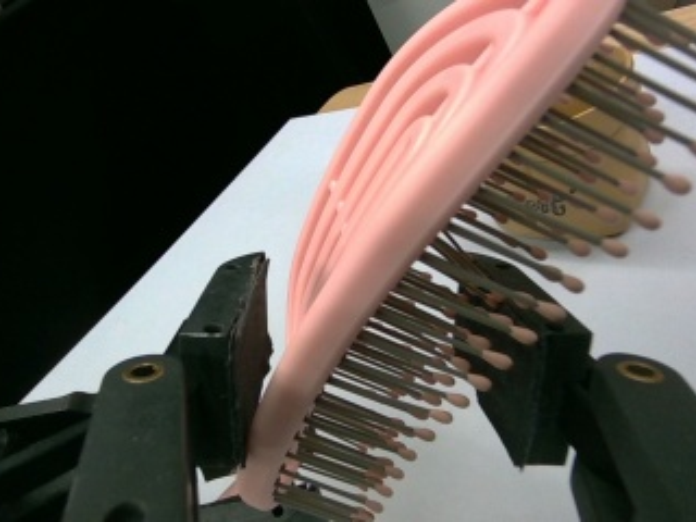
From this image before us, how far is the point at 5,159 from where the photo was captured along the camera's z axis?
101.7cm

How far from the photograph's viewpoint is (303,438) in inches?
3.96

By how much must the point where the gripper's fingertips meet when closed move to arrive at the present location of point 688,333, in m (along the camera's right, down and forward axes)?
(0.137, 0.024, 0.088)

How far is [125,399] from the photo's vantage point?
2.41 inches

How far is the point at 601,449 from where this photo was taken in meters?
0.066

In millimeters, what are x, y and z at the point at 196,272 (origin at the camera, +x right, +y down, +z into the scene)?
(-156, 12, 481)

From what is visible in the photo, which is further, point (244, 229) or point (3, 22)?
point (3, 22)

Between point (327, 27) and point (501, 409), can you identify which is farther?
point (327, 27)

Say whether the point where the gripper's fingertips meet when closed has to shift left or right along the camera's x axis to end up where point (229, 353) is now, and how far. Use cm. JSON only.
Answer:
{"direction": "left", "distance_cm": 2.1}

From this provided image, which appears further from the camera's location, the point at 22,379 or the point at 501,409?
the point at 22,379

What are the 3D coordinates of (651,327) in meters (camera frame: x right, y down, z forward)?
(0.131, 0.029, 0.210)

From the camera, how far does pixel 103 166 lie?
3.872ft

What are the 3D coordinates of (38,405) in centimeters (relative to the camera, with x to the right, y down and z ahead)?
(-10.8, 5.0, 15.8)

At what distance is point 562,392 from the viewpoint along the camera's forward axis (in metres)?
0.075

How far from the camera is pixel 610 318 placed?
0.222m

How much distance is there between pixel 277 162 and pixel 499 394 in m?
0.525

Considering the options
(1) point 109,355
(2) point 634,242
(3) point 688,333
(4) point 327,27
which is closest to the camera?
(3) point 688,333

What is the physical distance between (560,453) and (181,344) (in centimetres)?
6.4

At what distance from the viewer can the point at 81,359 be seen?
1.575ft

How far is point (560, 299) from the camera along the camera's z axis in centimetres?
24.3

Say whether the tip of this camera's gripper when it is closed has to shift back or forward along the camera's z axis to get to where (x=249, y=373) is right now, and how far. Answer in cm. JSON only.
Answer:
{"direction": "back", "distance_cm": 3.1}

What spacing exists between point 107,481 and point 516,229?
0.877 ft

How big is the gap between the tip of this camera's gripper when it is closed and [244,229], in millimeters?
398

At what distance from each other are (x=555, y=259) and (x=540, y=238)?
18 mm

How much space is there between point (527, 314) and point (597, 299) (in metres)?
0.180

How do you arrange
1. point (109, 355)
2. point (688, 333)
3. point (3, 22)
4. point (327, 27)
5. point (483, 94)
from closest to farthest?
point (483, 94) → point (688, 333) → point (109, 355) → point (3, 22) → point (327, 27)

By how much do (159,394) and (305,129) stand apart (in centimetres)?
57.6
